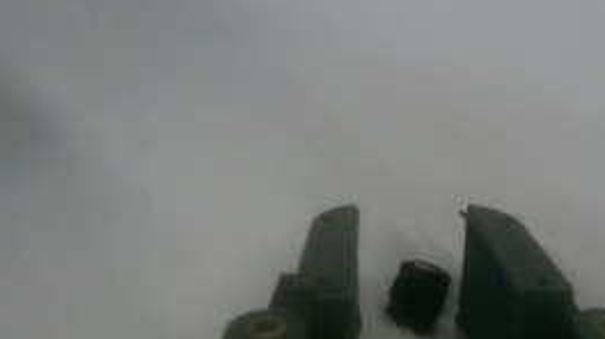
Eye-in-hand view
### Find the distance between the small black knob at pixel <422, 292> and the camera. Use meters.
That's 0.106 meters.

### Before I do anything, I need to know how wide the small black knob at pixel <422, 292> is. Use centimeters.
It's about 1.2 centimeters across.

